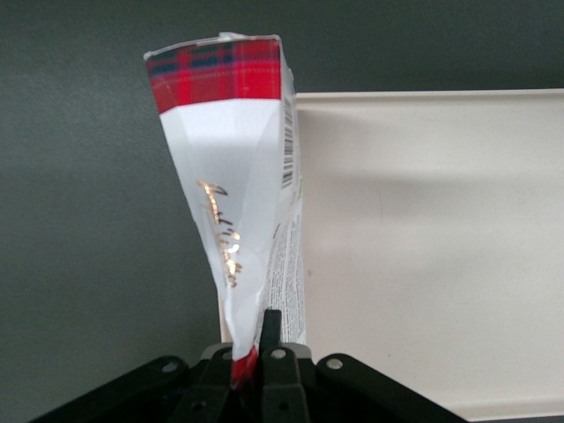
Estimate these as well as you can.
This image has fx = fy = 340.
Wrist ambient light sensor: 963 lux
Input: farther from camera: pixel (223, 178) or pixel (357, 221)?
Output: pixel (357, 221)
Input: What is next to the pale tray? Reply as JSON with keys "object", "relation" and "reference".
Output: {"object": "white package with a red plaid end", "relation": "next to", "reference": "pale tray"}
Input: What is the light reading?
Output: 963 lux
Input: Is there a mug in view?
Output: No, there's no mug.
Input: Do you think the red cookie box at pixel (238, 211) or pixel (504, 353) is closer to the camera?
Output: red cookie box at pixel (238, 211)
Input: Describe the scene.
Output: A black gripper is at the bottom of the view, with a white package with red plaid trim and shiny gold lettering at its jaws. A shallow, pale tray-like object with nothing visible in it is on the right. The background is a plain dark grey-green surface.
